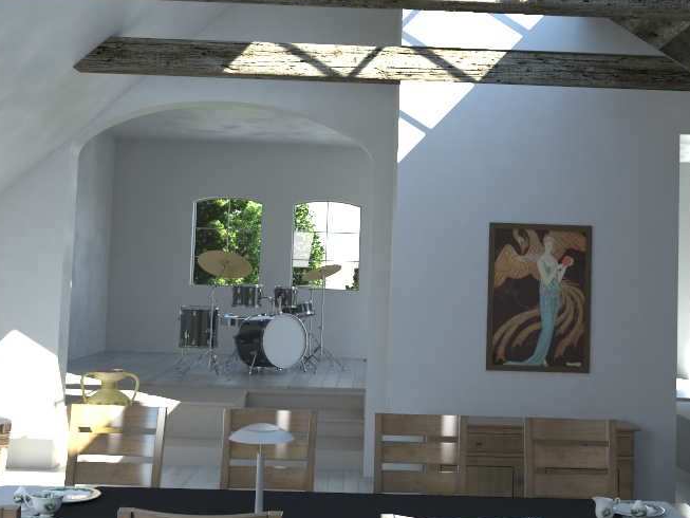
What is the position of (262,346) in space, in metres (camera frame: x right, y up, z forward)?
(-0.92, -0.97, 10.63)

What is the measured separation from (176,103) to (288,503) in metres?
4.86

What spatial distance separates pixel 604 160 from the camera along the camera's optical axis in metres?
6.64

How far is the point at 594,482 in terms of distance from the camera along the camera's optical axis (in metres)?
4.64

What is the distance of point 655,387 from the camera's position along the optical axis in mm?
6609

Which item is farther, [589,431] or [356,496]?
[589,431]

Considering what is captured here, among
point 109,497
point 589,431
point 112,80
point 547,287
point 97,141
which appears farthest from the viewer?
point 97,141

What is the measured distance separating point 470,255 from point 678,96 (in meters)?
1.91

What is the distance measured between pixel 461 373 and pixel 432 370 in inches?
8.0

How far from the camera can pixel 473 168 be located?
21.9 feet

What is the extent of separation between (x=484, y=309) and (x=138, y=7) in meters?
3.26

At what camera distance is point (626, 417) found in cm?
661

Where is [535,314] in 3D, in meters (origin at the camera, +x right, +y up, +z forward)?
(1.35, -0.39, 6.63)

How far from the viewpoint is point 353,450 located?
8.20 metres

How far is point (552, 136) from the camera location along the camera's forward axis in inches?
262

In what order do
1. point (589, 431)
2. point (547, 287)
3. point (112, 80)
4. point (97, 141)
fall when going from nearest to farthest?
point (589, 431), point (547, 287), point (112, 80), point (97, 141)

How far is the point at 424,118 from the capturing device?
6674 millimetres

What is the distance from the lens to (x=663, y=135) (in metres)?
6.63

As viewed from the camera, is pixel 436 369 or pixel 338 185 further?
pixel 338 185

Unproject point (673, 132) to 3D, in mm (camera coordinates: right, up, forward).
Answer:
(2377, 911, 6633)

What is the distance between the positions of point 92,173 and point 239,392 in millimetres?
4300

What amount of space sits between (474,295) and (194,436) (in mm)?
3330

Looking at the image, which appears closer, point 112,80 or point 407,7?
point 407,7
